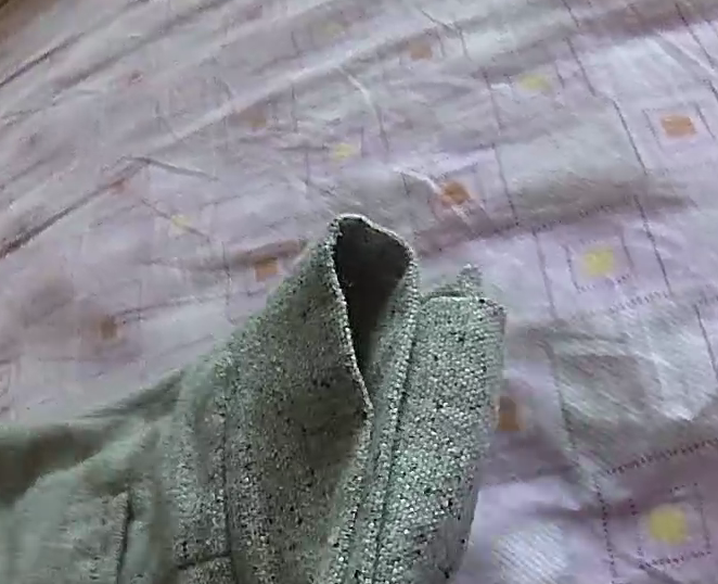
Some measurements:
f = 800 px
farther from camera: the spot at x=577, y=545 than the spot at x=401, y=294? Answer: Yes.
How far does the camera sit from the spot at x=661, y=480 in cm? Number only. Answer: 20.2
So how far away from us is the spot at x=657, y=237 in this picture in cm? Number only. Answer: 23.6
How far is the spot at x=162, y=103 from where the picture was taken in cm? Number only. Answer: 41.8
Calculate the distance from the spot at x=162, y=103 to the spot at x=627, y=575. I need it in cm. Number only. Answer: 33.3
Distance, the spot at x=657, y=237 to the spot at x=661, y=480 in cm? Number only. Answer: 7.6
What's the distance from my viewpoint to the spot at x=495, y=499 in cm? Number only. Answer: 22.3
